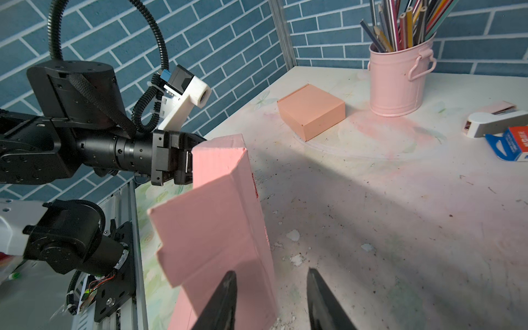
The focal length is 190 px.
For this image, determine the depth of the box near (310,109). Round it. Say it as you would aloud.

forty-two centimetres

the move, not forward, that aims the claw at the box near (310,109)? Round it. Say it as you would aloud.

right ten centimetres, then up two centimetres

